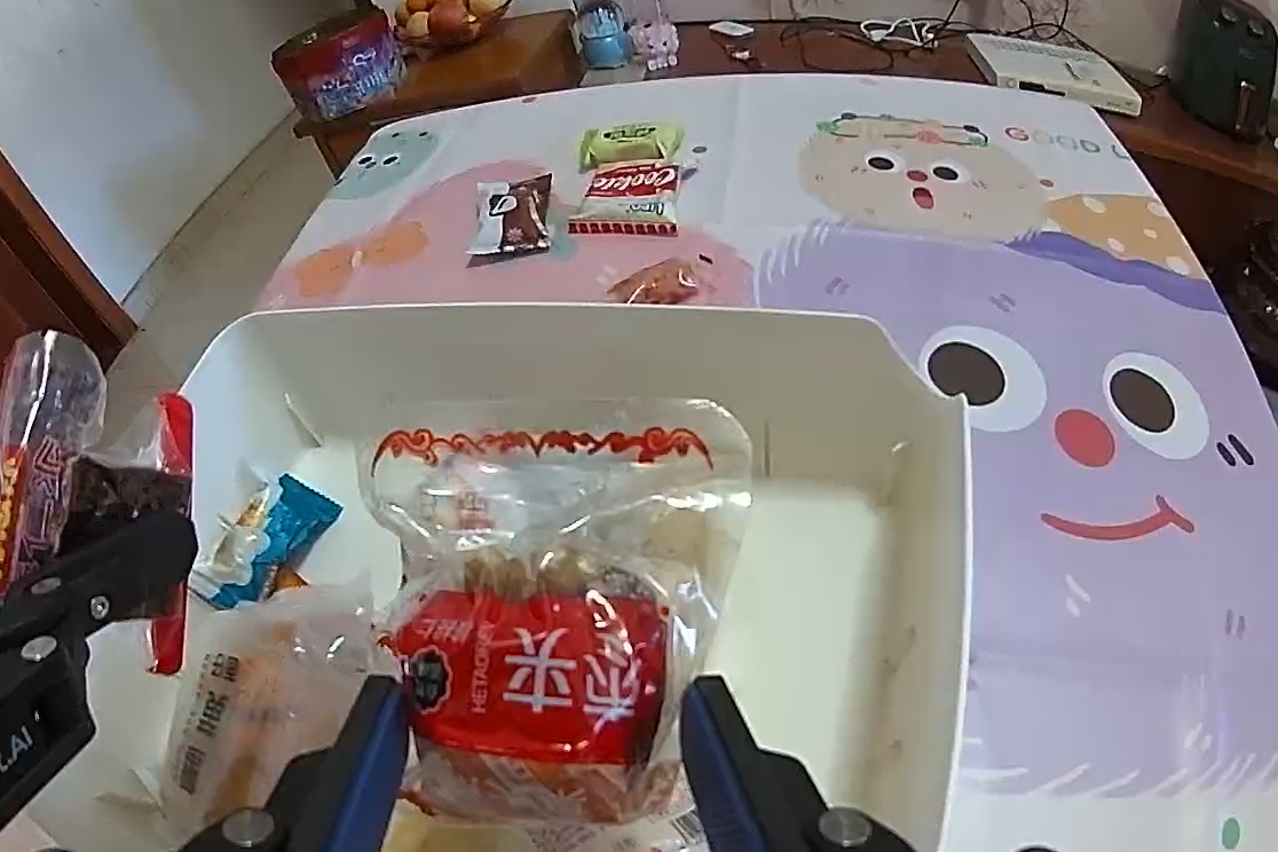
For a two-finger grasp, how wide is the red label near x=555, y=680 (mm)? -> 26
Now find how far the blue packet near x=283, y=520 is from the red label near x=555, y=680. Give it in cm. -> 24.3
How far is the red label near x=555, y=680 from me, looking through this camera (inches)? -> 4.2
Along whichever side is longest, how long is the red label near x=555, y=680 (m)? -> 0.043
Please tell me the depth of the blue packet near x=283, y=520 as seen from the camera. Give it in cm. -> 31.5
